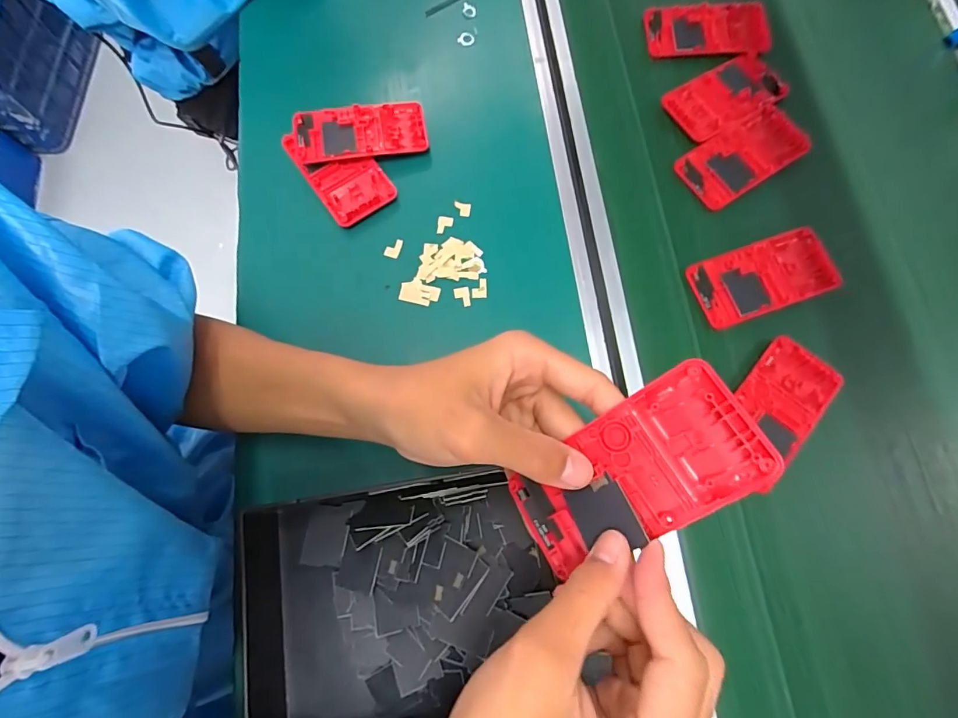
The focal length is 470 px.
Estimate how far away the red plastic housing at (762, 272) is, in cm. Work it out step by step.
Edge pixels: (697, 301), (828, 253)
Physical span ~ 12.4 cm
Span in pixels = sqrt((828 - 697)**2 + (301 - 253)**2) = 140 px
Depth = focal length * physical span / span in pixels = 470 * 12.4 / 140 = 41.6 cm
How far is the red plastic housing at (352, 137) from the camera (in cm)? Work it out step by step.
Edge pixels: (294, 138), (425, 125)
Physical span ~ 12.4 cm
Span in pixels = sqrt((425 - 294)**2 + (138 - 125)**2) = 132 px
Depth = focal length * physical span / span in pixels = 470 * 12.4 / 132 = 44.2 cm
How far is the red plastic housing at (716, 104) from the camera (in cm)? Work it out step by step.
Edge pixels: (675, 122), (773, 71)
Physical span ~ 11.0 cm
Span in pixels = sqrt((773 - 675)**2 + (122 - 71)**2) = 110 px
Depth = focal length * physical span / span in pixels = 470 * 11.0 / 110 = 47.0 cm
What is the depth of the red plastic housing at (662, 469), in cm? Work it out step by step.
Edge pixels: (536, 543), (746, 410)
Physical span ~ 12.2 cm
Span in pixels = sqrt((746 - 536)**2 + (543 - 410)**2) = 249 px
Depth = focal length * physical span / span in pixels = 470 * 12.2 / 249 = 23.0 cm
